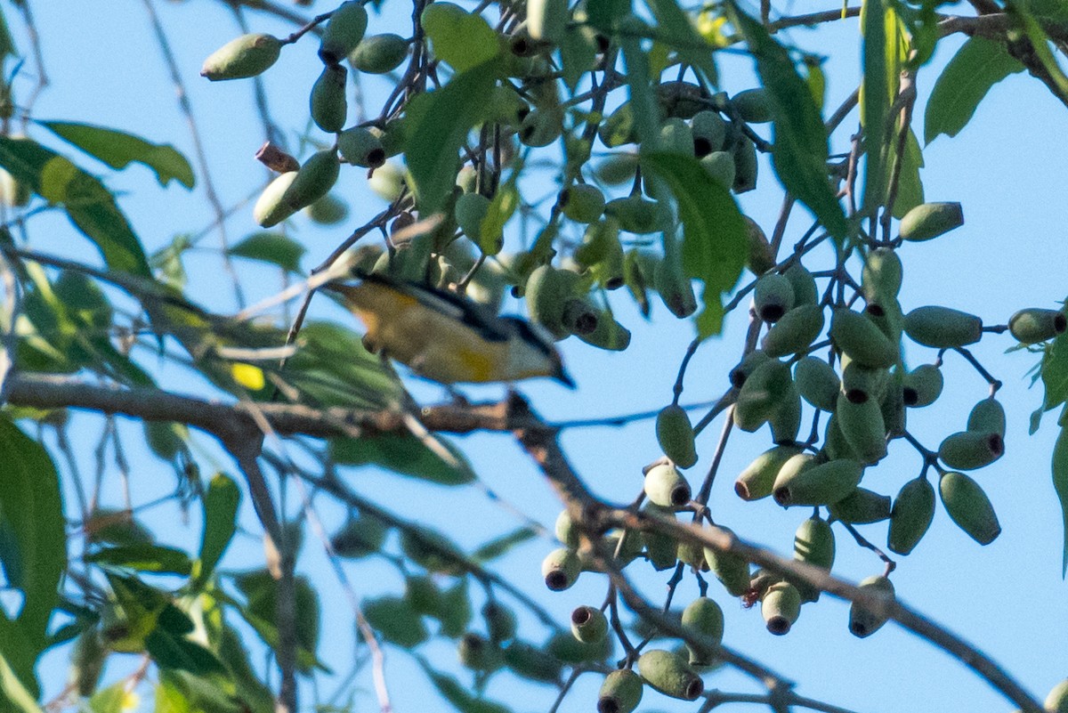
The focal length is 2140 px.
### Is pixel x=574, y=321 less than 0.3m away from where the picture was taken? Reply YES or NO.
NO

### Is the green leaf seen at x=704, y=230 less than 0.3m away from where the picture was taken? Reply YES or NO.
NO

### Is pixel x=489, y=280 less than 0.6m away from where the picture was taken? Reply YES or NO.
NO

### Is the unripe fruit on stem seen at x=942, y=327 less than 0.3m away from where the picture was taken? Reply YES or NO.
NO

